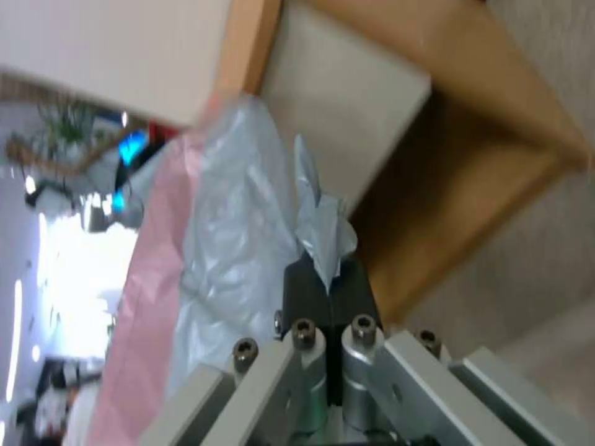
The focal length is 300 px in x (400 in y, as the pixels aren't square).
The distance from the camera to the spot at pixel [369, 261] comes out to 26.5in.
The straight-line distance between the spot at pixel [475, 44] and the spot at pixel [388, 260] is 12.7in.
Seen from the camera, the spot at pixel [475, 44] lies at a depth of 15.5in.
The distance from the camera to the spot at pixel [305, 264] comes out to 5.1in.
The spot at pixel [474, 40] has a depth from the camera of 15.8in.
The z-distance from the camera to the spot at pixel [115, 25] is 21.6in.
